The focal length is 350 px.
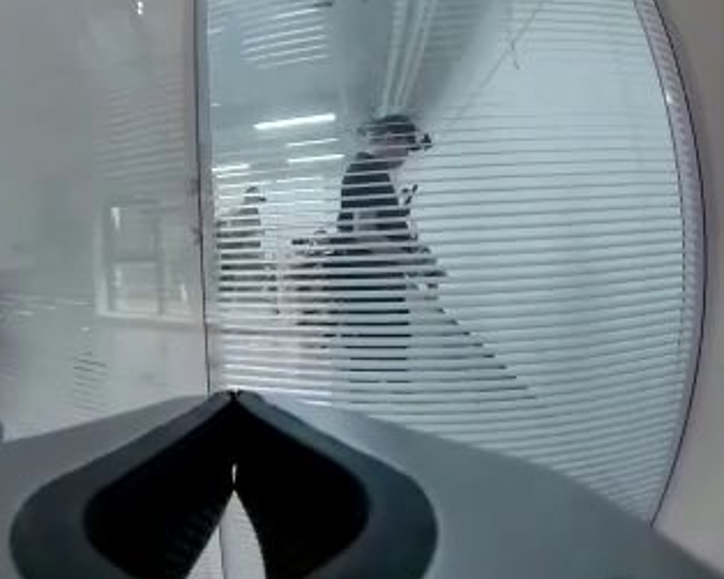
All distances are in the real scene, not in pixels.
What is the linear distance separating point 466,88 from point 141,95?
0.712 meters

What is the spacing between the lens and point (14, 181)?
2.038ft

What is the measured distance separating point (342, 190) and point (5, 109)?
1063mm

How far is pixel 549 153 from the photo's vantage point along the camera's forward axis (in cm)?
64.9

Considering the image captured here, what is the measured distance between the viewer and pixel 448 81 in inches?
24.58

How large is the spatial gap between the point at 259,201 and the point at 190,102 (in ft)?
0.908

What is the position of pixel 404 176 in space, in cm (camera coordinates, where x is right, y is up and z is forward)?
(8.6, 20.6, 64.8)

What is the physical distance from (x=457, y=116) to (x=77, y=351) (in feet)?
3.400

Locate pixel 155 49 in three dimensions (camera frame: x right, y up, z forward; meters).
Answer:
(-0.449, 0.557, 0.582)

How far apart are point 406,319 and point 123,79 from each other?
2.761 ft

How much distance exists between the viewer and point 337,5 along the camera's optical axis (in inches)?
23.25

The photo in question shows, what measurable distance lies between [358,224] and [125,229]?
52.0 centimetres

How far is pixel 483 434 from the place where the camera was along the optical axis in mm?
724

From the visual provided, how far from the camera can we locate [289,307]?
68.2cm

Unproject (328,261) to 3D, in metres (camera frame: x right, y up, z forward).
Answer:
(-0.062, 0.052, 0.670)

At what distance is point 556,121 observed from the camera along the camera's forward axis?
2.102 feet

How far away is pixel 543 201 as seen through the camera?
2.169 feet

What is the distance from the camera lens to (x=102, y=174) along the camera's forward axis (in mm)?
628
